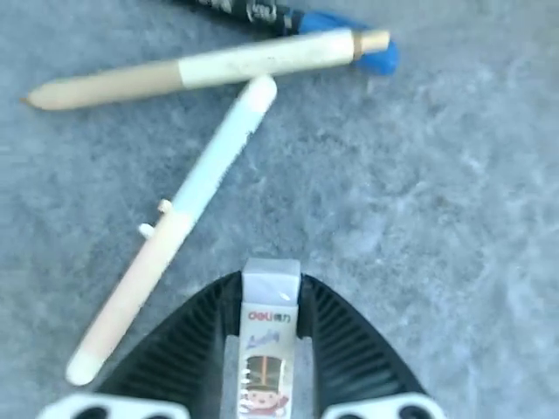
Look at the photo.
**i need the depth for the white printed eraser @ x=272, y=319
No need to be exact.**
5 in

**Distance of the point at x=271, y=147 from the lens? No need to be exact.**
6 in

**What's the as-the-crow-flies distance from the white printed eraser @ x=272, y=319 to the point at x=107, y=301? No need to be exact.**
3 in

